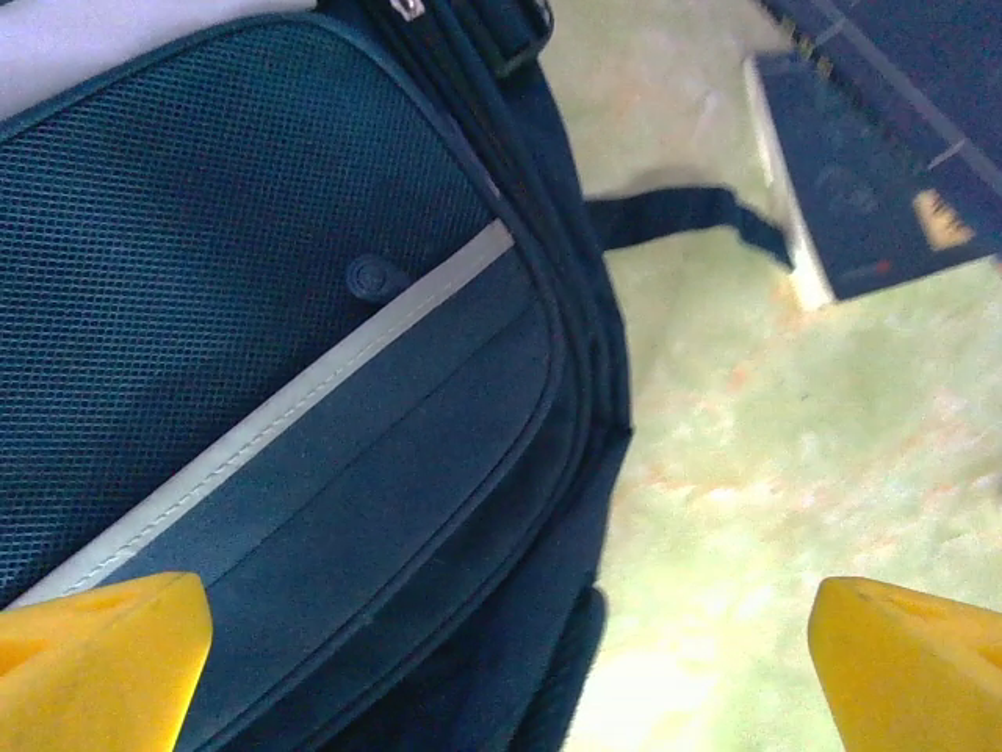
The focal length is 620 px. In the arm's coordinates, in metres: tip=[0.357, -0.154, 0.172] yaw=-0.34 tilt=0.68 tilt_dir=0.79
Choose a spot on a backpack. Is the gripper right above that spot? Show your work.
Backpack: pixel (315, 375)
Going straight down, the gripper lands at: (407, 504)
Gap right in the picture ≈ -0.027 m
Gap up in the picture ≈ 0.038 m
Picture right, in the arm's axes = (cos(yaw), sin(yaw)) = (cos(-0.34), sin(-0.34)) = (0.943, -0.333)
Picture up, in the arm's axes = (-sin(yaw), cos(yaw)) = (0.333, 0.943)
Move = gap right * picture right + gap up * picture up = -0.027 * (0.943, -0.333) + 0.038 * (0.333, 0.943) = (-0.013, 0.045) m
New position = tip + move = (0.357, -0.154) + (-0.013, 0.045) = (0.344, -0.109) m
Distance to move = sqrt((-0.013)^2 + 0.045^2) = 0.047 m
Lined up (within 0.02 m)? 0.047 >= 0.02, so no
